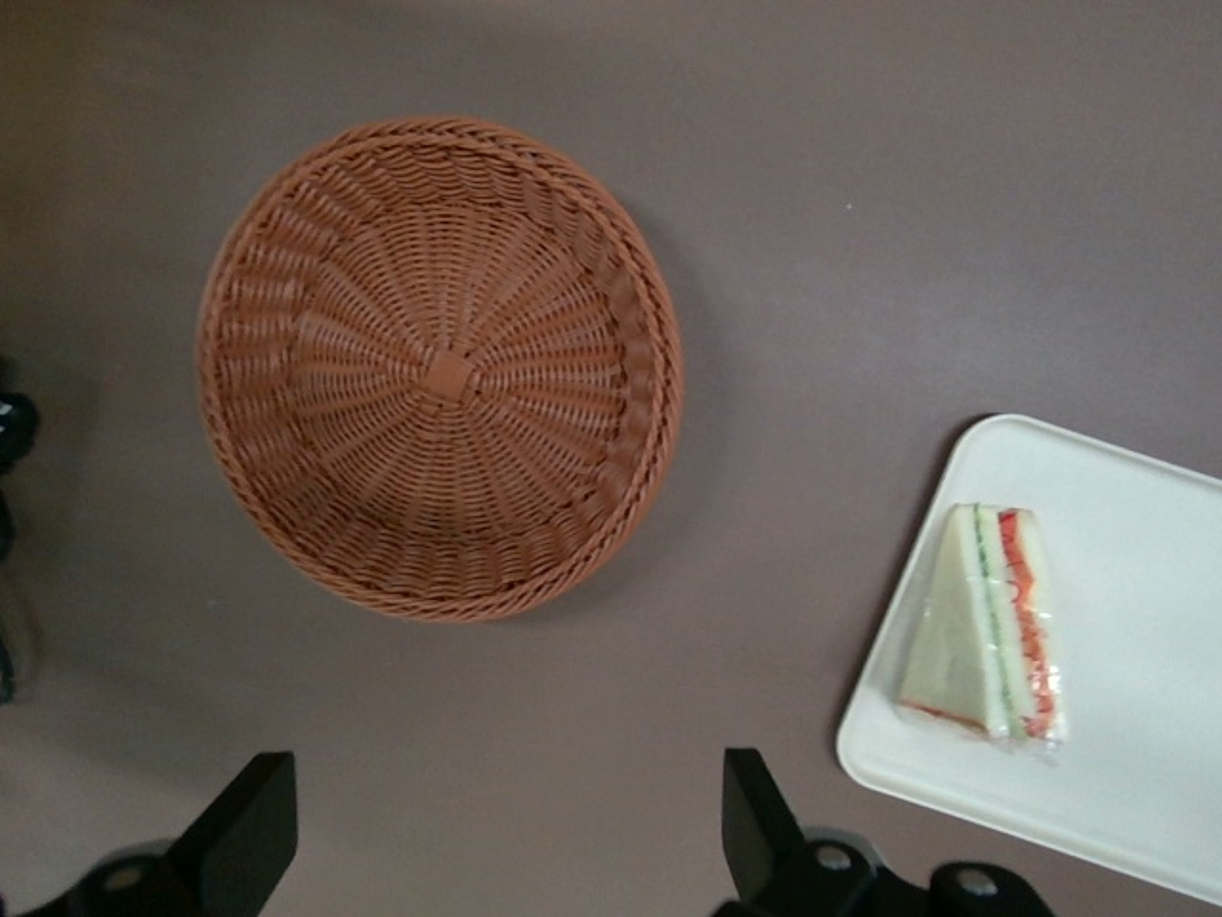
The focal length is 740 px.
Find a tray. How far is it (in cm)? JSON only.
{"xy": [1146, 554], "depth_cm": 47.2}
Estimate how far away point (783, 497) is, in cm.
48.6
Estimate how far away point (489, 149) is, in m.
0.407
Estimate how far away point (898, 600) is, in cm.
48.4
